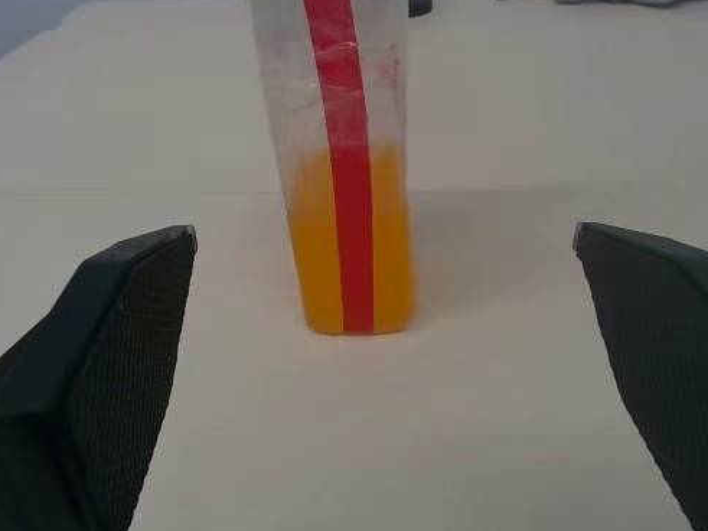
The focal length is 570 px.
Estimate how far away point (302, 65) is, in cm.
15.8
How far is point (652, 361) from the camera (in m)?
0.08
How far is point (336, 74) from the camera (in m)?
0.16
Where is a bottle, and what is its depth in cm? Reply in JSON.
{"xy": [332, 91], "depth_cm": 16.0}
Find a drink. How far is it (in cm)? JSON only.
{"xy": [351, 235], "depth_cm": 18.5}
